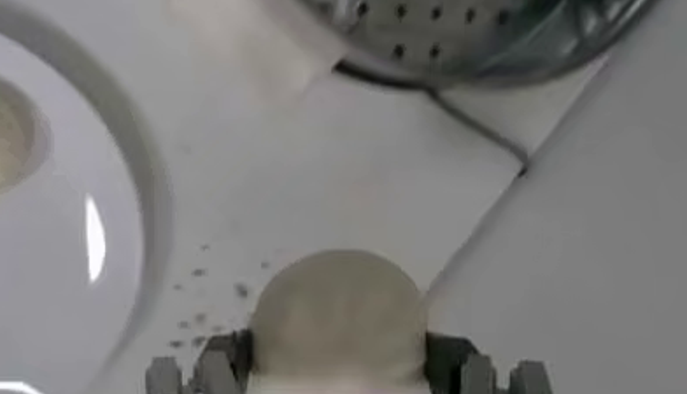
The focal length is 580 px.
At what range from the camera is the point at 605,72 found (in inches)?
25.04

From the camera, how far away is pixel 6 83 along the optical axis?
386 millimetres

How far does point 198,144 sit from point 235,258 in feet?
0.349

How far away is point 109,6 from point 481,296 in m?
0.399

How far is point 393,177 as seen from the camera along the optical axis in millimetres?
549

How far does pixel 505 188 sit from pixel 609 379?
21.0 cm

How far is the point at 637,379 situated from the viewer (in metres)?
0.579

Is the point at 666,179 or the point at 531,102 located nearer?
the point at 666,179

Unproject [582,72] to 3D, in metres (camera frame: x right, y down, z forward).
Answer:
(0.248, -0.130, 0.616)

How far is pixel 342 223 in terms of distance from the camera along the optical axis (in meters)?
0.538

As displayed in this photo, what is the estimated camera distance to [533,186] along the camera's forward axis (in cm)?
58.8

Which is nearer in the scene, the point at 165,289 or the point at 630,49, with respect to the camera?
the point at 165,289

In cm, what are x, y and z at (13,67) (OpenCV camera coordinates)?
(-23.1, -9.0, 38.6)

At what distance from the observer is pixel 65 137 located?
407mm

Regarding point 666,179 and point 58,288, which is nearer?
point 58,288

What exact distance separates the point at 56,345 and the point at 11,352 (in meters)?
0.034

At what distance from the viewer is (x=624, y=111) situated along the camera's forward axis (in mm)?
596

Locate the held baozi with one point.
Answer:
[339, 321]
